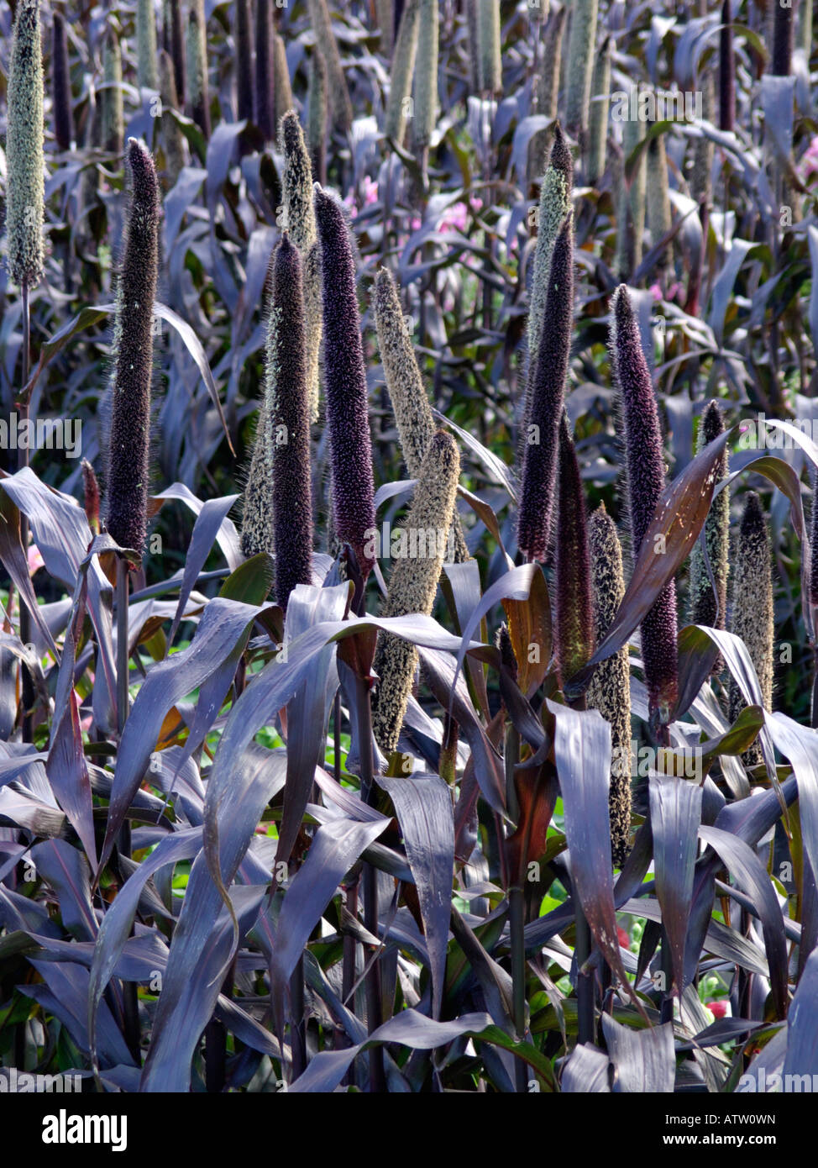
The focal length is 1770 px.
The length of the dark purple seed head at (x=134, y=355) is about 0.28 m.
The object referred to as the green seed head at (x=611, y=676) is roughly 0.23 m long.
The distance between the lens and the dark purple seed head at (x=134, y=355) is 1.22 m.
